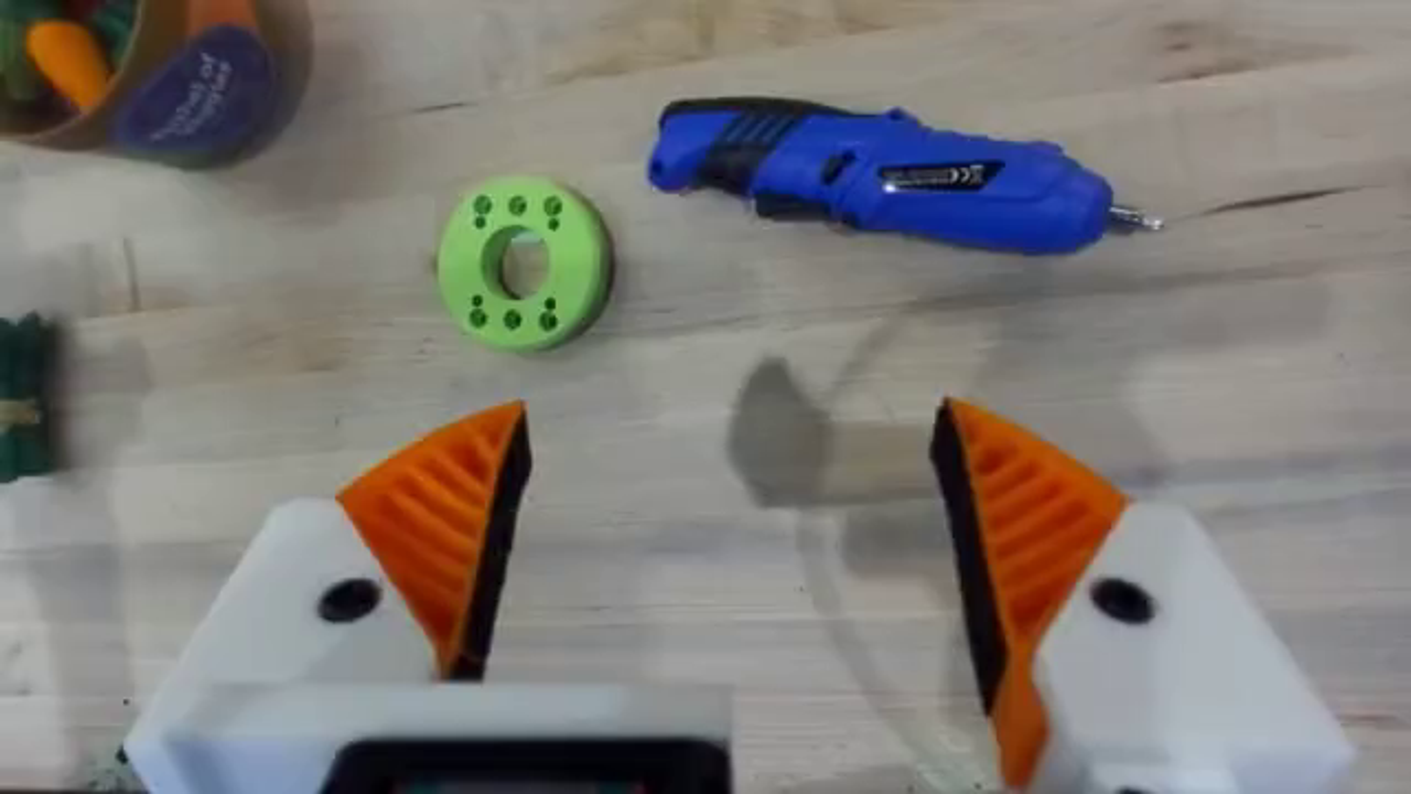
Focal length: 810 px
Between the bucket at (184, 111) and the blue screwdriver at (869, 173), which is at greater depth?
bucket

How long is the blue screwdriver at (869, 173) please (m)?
0.197

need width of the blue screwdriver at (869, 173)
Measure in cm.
4.8

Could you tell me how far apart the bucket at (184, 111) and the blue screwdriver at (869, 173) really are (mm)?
337

